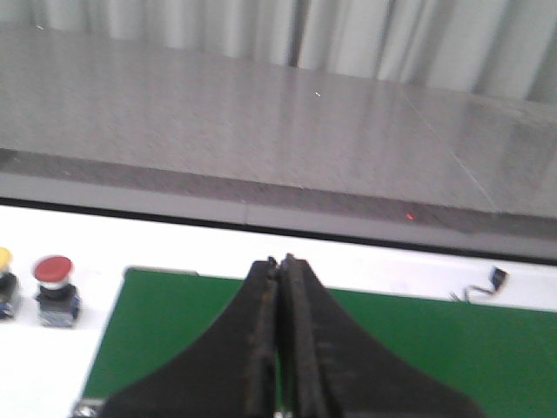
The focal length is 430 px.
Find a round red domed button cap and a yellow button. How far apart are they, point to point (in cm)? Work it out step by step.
Round red domed button cap: pixel (53, 269), depth ≈ 44.6 cm
Yellow button: pixel (4, 252), depth ≈ 45.6 cm
Difference across the image ≈ 5.9 cm
Depth difference = 45.6 - 44.6 = 1.0 cm
Straight-line distance = √(difference across the image² + depth difference²) = √(5.9² + 1.0²) = 6.0 cm
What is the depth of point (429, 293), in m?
0.616
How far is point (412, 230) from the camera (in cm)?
68.0
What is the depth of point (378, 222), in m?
0.669
